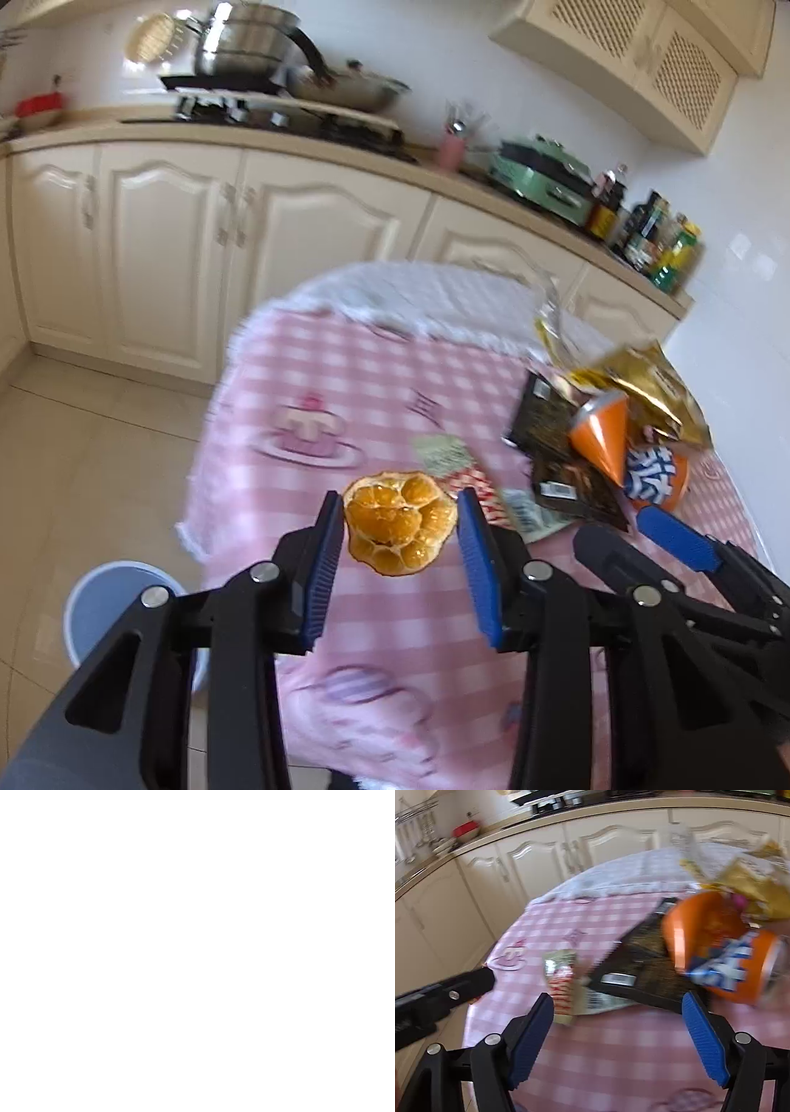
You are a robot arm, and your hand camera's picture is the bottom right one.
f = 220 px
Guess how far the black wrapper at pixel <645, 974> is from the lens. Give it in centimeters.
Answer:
16 centimeters
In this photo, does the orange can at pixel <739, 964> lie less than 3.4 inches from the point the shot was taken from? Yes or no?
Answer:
no
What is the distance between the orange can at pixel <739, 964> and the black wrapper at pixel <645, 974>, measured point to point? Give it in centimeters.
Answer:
7 centimeters
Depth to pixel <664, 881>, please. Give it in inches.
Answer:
11 inches
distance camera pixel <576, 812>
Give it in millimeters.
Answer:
707 millimeters
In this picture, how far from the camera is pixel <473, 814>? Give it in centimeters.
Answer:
146 centimeters
